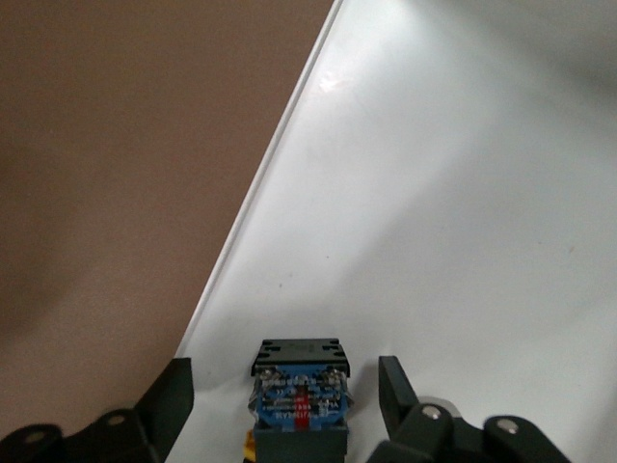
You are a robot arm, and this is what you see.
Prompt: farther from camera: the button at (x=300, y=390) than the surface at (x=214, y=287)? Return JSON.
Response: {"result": false}

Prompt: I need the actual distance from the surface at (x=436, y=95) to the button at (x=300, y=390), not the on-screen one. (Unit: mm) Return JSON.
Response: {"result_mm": 149}

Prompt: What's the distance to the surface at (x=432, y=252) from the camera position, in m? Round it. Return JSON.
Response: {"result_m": 0.18}

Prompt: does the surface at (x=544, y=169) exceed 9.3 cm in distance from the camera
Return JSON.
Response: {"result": true}

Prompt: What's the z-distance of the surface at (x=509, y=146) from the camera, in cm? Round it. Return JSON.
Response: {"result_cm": 18}

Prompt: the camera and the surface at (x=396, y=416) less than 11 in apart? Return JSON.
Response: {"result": true}

